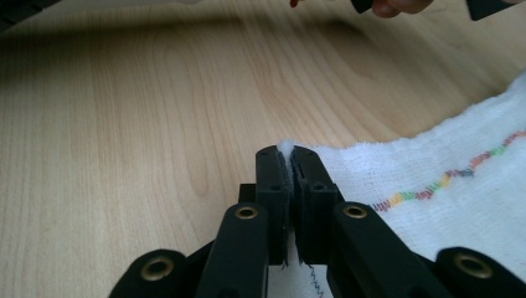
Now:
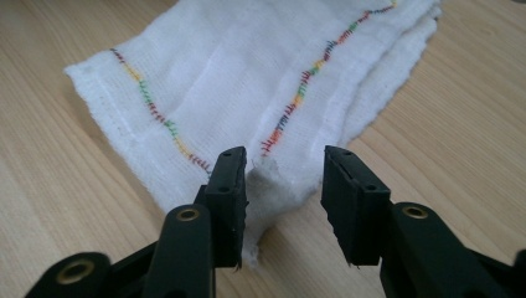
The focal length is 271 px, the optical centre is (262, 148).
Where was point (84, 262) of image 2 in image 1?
on the gripper
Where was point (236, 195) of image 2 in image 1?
on the gripper
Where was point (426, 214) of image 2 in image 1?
on the gripper
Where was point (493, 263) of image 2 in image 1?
on the gripper
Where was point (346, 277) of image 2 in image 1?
out of view
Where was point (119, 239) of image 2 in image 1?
out of view
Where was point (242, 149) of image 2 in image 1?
on the gripper
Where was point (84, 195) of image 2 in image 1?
out of view
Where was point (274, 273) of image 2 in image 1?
out of view
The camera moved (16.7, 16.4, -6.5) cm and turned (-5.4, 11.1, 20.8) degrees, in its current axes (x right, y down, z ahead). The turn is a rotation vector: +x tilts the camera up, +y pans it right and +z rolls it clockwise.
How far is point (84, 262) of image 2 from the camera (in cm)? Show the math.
Same point in image 1: it moves with the camera, so can't triangulate
Estimated depth ≈ 5.5 cm
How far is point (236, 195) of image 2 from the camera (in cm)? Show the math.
Same point in image 1: it moves with the camera, so can't triangulate
Estimated depth ≈ 7.1 cm
